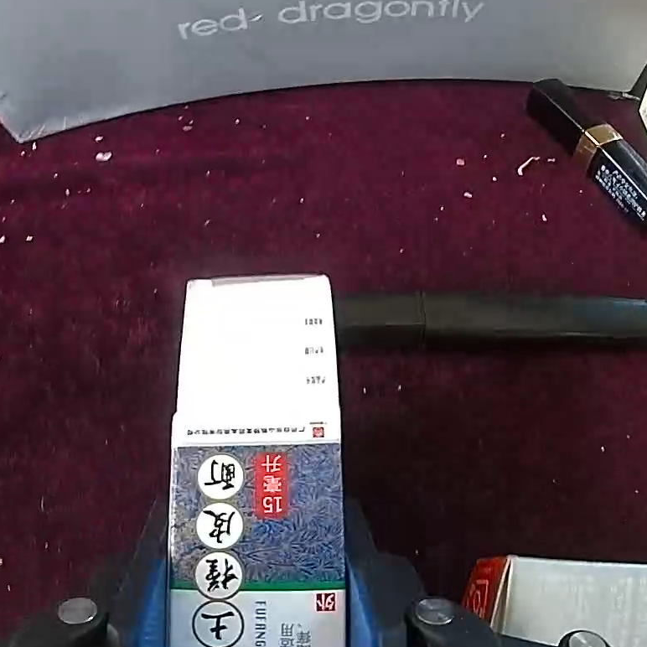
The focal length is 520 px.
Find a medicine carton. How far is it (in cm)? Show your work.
Position in the image: (257, 530)
Edges: (168, 523), (343, 526)
Size in the image = sqrt((343 - 168)^2 + (526 - 523)^2) = 175 px
Actual size ≈ 3.2 cm
Depth = focal length * actual size / size in the image = 520 * 3.2 / 175 = 9.5 cm
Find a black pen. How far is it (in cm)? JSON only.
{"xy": [530, 321], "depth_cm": 12.2}
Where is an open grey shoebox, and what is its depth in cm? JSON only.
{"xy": [302, 3], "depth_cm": 13.6}
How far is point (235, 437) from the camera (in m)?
0.099
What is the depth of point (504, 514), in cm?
11.5
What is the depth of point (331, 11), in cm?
13.9
